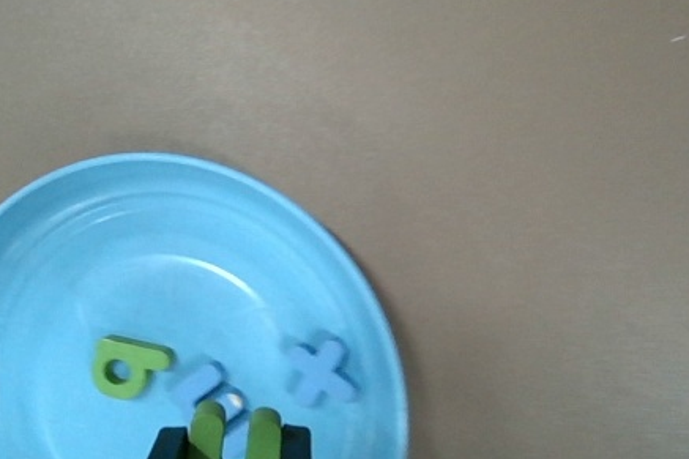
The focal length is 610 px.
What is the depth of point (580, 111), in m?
0.225
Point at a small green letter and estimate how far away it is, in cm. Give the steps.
Location: (144, 358)
Edges: (125, 398), (137, 340)
Size in the image = sqrt((137 - 125)**2 + (398 - 340)**2) = 59 px
Physical size ~ 2.4 cm
Depth = focal length * physical size / size in the image = 610 * 2.4 / 59 = 24.8 cm
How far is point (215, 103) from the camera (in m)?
0.250
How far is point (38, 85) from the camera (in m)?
0.264
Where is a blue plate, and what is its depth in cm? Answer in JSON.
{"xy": [172, 251], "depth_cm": 25.0}
